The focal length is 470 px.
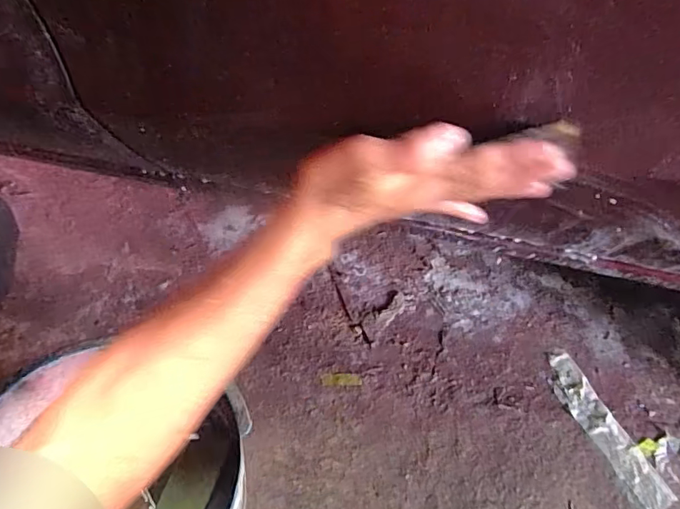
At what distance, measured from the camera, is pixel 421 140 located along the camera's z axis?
311mm

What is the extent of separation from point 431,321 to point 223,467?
0.400 meters

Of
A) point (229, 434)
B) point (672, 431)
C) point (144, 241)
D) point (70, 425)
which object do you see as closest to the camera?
point (70, 425)

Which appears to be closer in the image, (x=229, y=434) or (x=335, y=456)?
(x=229, y=434)

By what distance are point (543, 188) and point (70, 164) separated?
1.732ft

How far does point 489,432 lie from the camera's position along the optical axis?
66.8 centimetres

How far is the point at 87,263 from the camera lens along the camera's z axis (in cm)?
84.8

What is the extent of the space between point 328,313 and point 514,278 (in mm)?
330

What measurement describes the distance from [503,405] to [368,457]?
0.217m

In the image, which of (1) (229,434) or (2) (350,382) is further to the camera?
(2) (350,382)

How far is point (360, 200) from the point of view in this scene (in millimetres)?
334

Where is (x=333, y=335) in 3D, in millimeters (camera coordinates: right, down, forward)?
(-8, 134, 767)

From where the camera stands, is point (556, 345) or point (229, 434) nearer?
point (229, 434)

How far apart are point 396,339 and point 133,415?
51.3cm

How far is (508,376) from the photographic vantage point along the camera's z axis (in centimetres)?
71.8

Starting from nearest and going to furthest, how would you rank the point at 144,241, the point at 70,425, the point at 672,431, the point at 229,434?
the point at 70,425 < the point at 229,434 < the point at 672,431 < the point at 144,241

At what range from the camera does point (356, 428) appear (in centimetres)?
68.3

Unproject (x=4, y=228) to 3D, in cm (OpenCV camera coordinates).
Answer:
(-34.4, -2.5, 51.0)

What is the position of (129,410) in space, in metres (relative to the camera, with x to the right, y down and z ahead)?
(-0.131, 0.099, 0.301)

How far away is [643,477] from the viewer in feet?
2.027

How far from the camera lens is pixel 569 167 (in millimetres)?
317

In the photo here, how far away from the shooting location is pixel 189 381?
31.6 centimetres

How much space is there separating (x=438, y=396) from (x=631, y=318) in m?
0.353
